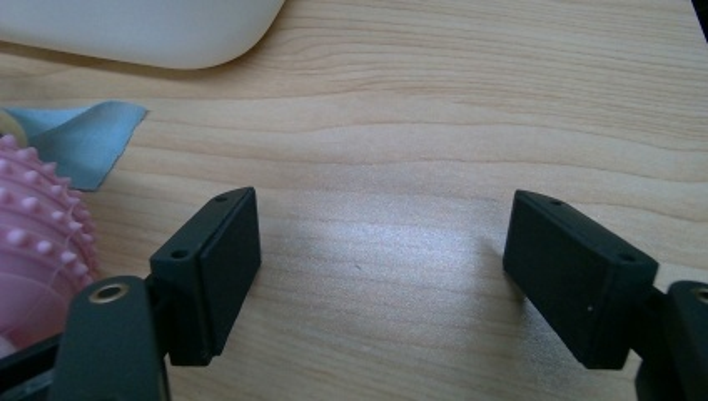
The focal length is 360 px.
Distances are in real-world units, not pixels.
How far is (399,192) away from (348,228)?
0.020 m

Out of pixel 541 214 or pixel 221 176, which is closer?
pixel 541 214

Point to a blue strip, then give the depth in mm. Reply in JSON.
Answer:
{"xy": [89, 137], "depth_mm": 119}

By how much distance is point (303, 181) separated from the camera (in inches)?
4.56

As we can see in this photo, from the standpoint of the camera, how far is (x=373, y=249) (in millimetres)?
105

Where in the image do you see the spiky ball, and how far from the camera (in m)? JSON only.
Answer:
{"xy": [37, 251], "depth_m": 0.068}

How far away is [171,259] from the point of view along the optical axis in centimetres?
6.1

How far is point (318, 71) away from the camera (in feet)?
0.458

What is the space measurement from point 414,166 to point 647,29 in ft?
0.415

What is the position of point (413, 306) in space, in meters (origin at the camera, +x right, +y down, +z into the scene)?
(0.016, 0.029, 0.098)

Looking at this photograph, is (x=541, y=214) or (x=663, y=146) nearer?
(x=541, y=214)

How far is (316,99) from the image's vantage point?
0.133 meters

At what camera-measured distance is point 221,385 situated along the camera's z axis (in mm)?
88

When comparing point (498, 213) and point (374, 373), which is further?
point (498, 213)

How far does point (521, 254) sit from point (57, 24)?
153 millimetres

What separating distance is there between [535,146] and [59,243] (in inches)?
5.29

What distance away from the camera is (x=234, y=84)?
5.34 inches

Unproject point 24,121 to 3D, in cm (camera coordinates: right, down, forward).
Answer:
(-10.4, -2.5, 11.4)

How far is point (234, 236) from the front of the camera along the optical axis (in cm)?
7.6
